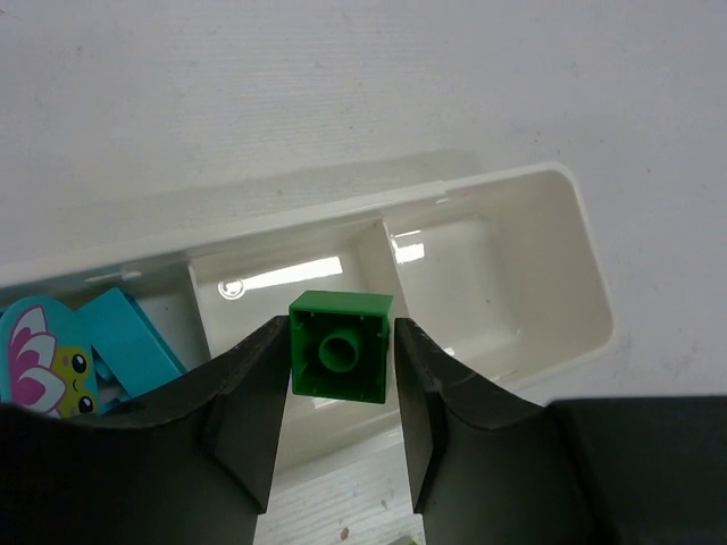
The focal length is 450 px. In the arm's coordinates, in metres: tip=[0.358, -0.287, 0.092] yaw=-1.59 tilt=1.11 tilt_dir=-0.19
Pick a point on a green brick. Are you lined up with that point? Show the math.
Green brick: pixel (339, 328)
Where the gripper would land if it went straight down: (348, 327)
Gap right in the picture: about -0.005 m
Gap up in the picture: about -0.001 m
Picture right, in the arm's axes = (cos(yaw), sin(yaw)) = (cos(-1.59), sin(-1.59)) = (-0.019, -1.000)
Picture up, in the arm's axes = (-sin(yaw), cos(yaw)) = (1.000, -0.019)
Move = gap right * picture right + gap up * picture up = -0.005 * (-0.019, -1.000) + (-0.001) * (1.000, -0.019) = (-0.001, 0.005) m
New position = tip + move = (0.358, -0.287) + (-0.001, 0.005) = (0.357, -0.282) m
Length of the move = sqrt((-0.001)^2 + 0.005^2) = 0.005 m
Lined up (within 0.02 m)? 0.005 < 0.02, so yes
